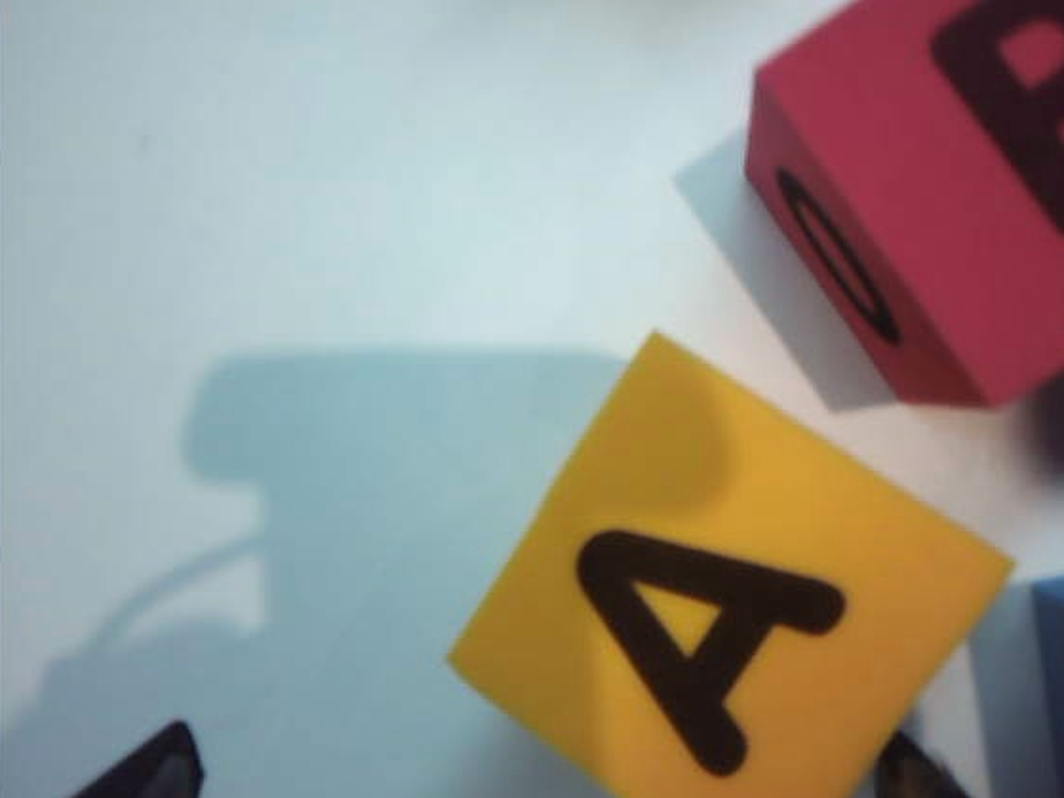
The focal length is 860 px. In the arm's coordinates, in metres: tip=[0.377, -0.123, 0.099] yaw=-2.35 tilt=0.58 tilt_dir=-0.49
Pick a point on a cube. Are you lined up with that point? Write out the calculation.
Cube: pixel (724, 608)
Where the gripper would land: (555, 727)
Offset right in the picture ≈ 0.020 m
Offset up in the picture ≈ 0.015 m
Picture right, in the arm's axes = (cos(yaw), sin(yaw)) = (cos(-2.35), sin(-2.35)) = (-0.703, -0.711)
Picture up, in the arm's axes = (-sin(yaw), cos(yaw)) = (0.711, -0.703)
Move = offset right * picture right + offset up * picture up = 0.020 * (-0.703, -0.711) + 0.015 * (0.711, -0.703) = (-0.003, -0.025) m
New position = tip + move = (0.377, -0.123) + (-0.003, -0.025) = (0.374, -0.148) m
Distance to move = sqrt((-0.003)^2 + (-0.025)^2) = 0.025 m
Lined up (within 0.02 m)? 0.025 >= 0.02, so no
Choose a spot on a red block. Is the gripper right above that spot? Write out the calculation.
Red block: pixel (977, 157)
Where the gripper would land: (555, 727)
Offset right in the picture ≈ 0.048 m
Offset up in the picture ≈ 0.068 m
Picture right, in the arm's axes = (cos(yaw), sin(yaw)) = (cos(-2.35), sin(-2.35)) = (-0.703, -0.711)
Picture up, in the arm's axes = (-sin(yaw), cos(yaw)) = (0.711, -0.703)
Move = offset right * picture right + offset up * picture up = 0.048 * (-0.703, -0.711) + 0.068 * (0.711, -0.703) = (0.015, -0.082) m
New position = tip + move = (0.377, -0.123) + (0.015, -0.082) = (0.392, -0.205) m
Distance to move = sqrt(0.015^2 + (-0.082)^2) = 0.083 m
Lined up (within 0.02 m)? 0.083 >= 0.02, so no
